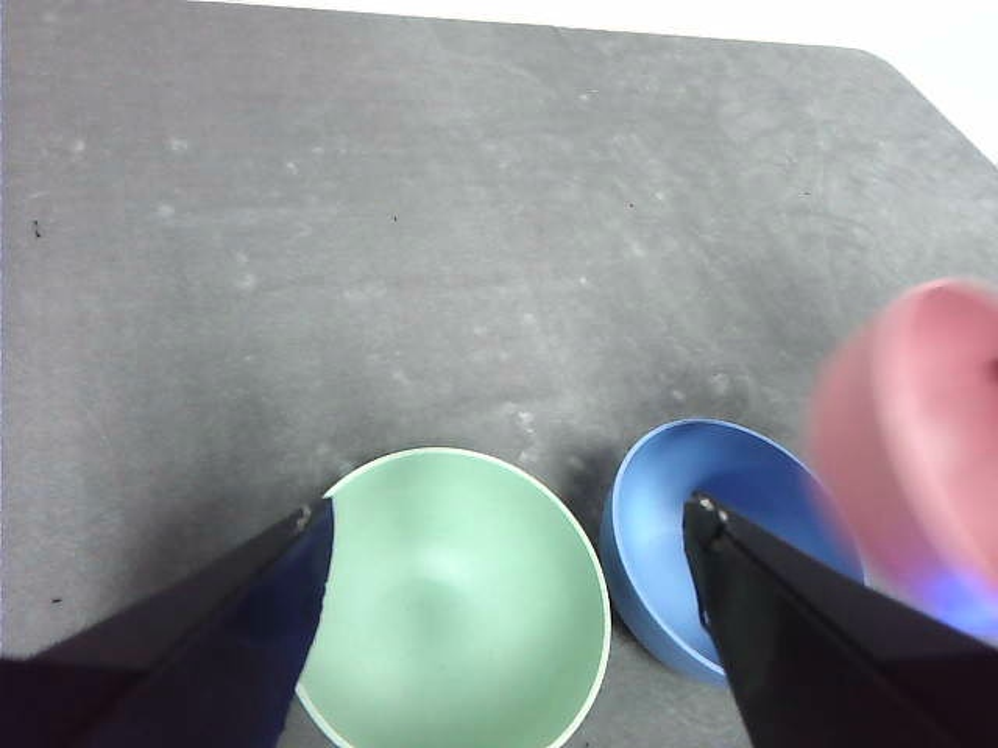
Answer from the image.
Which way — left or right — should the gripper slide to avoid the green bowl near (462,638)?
Right
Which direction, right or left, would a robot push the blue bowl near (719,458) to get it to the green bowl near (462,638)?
Left
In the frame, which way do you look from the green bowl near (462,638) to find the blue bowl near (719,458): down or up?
Up
